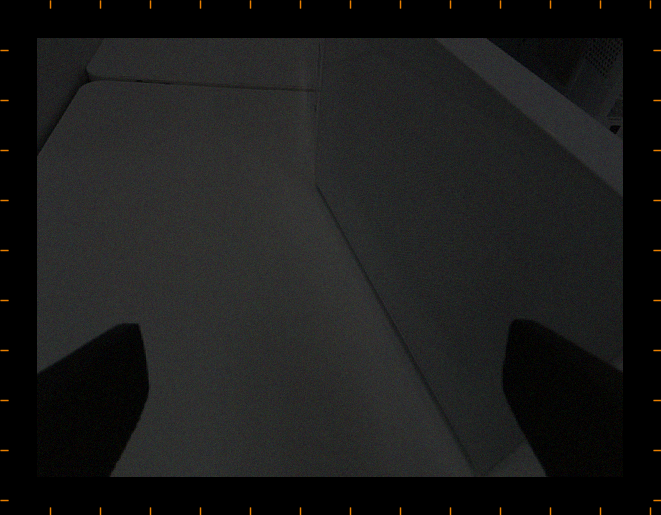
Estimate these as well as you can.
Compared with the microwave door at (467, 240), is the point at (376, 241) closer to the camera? Nope.
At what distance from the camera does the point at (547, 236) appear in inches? 7.5 inches.
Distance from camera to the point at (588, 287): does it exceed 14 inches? Nope.
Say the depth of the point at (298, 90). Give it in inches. 19.7 inches.
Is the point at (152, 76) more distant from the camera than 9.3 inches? Yep.
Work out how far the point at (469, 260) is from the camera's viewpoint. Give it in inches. 9.4 inches.
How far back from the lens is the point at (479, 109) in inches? 8.2 inches.
